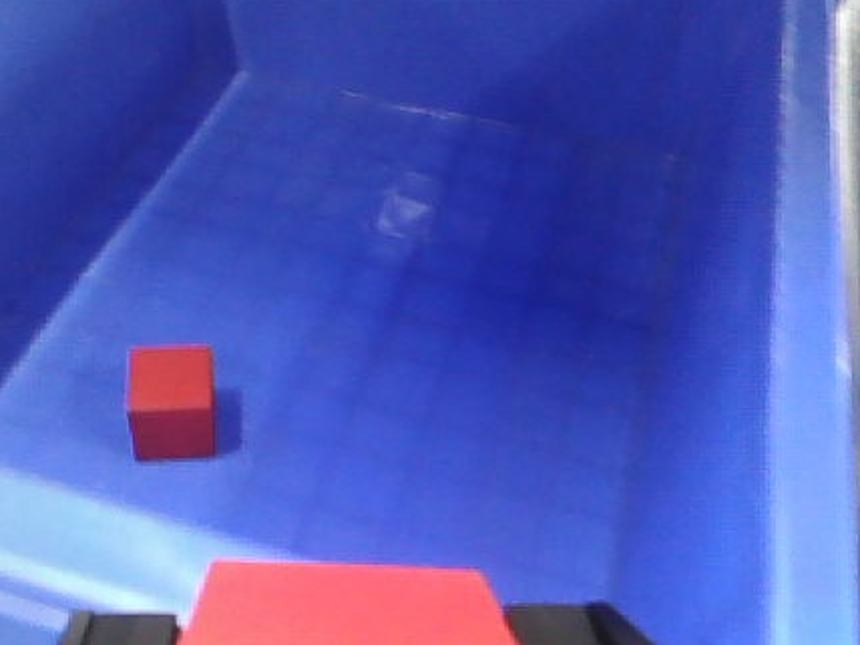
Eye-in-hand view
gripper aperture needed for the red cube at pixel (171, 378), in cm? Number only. 3.5
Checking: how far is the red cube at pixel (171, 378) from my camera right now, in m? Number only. 0.417
